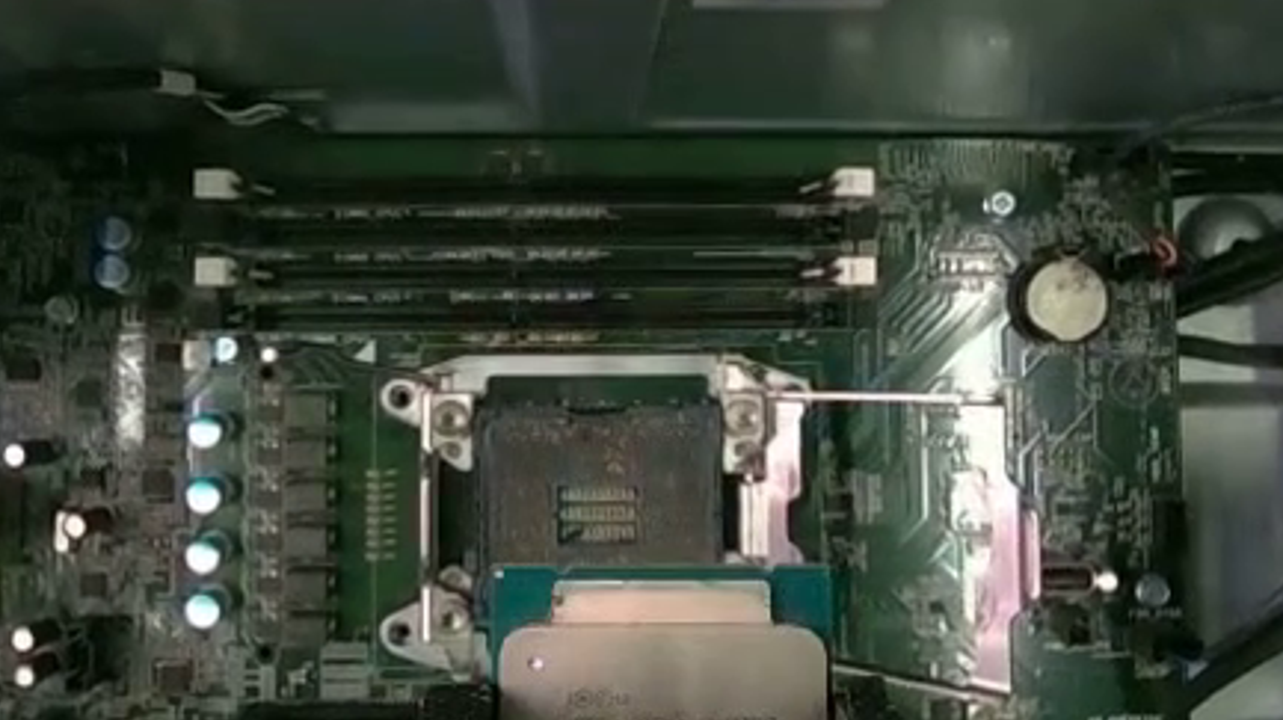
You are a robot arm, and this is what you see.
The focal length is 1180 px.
The direction the round silver coin battery must move sideways to be horizontally centred in the image is left.
Measured along the camera's axes, the move that sends the round silver coin battery near 1059,297 to where the green circuit board near 985,291 is comes to 1.6 cm left, 0.1 cm up and 0.5 cm forward.
